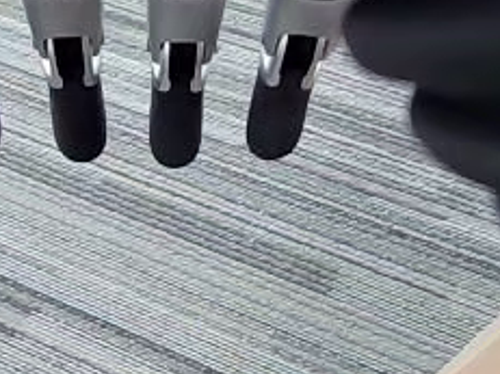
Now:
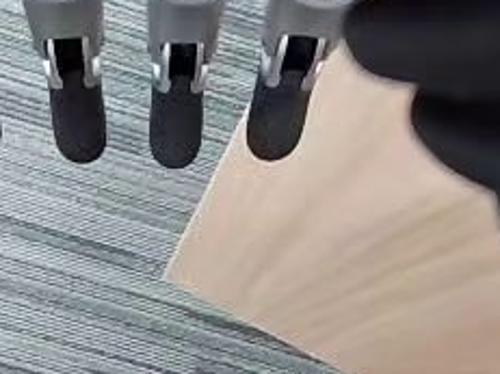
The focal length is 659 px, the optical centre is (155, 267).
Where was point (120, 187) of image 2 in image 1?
[304, 331]
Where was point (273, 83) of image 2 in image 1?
on the gripper
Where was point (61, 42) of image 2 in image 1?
on the gripper
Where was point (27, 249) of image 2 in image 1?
out of view
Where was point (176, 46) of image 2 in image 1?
on the gripper
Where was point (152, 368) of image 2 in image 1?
out of view
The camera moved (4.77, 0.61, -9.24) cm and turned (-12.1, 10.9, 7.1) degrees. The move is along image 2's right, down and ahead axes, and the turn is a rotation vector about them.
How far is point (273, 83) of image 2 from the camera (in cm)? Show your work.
In image 1: it moves with the camera, so can't triangulate
Estimated depth ≈ 14.1 cm
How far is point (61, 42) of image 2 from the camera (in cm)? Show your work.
In image 1: it moves with the camera, so can't triangulate
Estimated depth ≈ 14.9 cm
